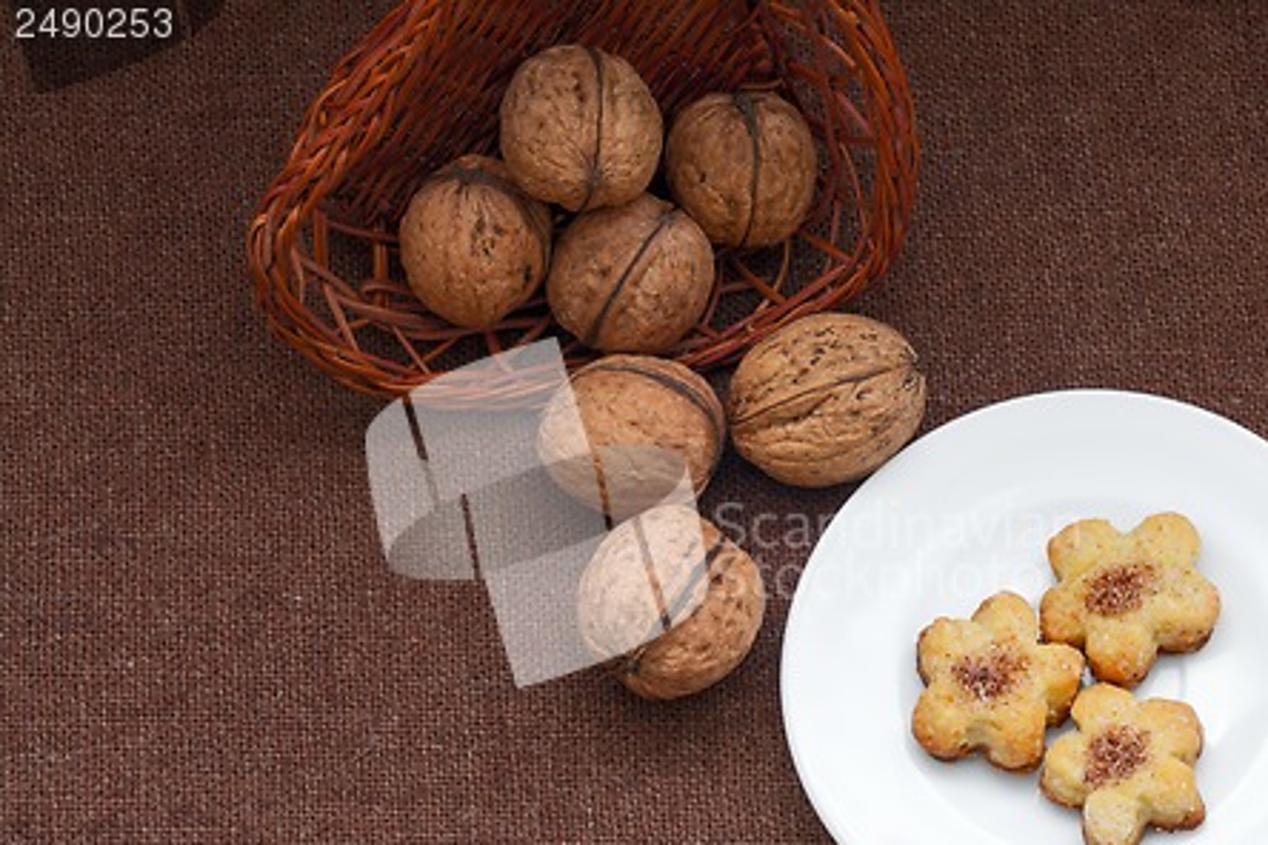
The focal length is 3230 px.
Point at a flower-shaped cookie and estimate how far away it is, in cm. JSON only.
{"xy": [1129, 595], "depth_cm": 76.0}
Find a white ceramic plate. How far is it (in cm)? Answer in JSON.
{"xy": [1240, 683], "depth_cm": 77.3}
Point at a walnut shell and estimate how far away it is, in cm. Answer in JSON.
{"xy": [826, 401], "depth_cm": 75.5}
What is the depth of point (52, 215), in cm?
80.8
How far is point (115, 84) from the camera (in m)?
0.815
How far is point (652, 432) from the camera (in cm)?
75.3
